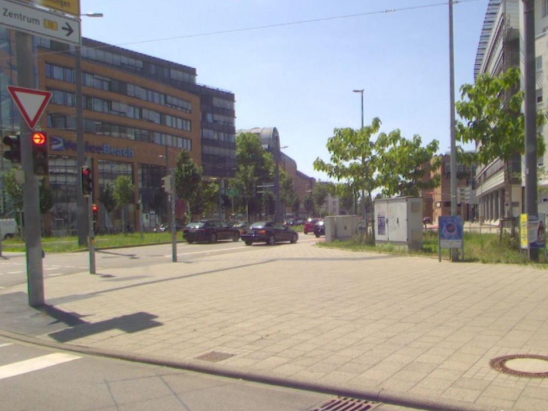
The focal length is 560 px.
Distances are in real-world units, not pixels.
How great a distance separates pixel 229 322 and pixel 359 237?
19867 millimetres

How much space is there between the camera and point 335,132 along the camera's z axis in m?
28.1

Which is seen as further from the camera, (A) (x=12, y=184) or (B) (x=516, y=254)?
(A) (x=12, y=184)

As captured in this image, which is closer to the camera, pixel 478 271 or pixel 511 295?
pixel 511 295

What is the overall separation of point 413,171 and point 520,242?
18.1m

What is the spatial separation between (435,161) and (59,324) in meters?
29.3

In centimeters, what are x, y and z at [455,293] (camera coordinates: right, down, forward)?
(321, 149, 966)

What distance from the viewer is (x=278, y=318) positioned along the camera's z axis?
830 centimetres

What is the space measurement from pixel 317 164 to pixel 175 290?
16.0 m

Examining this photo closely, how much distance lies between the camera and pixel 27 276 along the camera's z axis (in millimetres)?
17390

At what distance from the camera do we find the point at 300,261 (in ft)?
59.4

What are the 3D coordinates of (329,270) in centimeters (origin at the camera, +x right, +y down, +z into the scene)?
(149, 165, 1477)

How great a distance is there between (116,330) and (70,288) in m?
5.94

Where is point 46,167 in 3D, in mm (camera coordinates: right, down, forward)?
(-4245, -676, 11010)

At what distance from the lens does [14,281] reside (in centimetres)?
1633

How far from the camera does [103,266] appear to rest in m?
20.7

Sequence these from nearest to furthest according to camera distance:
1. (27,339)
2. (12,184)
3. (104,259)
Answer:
(27,339)
(104,259)
(12,184)

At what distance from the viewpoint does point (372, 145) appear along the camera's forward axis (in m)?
27.3

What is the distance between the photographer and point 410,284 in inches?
436

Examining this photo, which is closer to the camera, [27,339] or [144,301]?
[27,339]

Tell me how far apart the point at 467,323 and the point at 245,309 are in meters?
3.57

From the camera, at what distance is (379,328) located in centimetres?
724

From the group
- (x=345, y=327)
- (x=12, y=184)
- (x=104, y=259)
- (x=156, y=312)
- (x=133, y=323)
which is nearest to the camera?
(x=345, y=327)
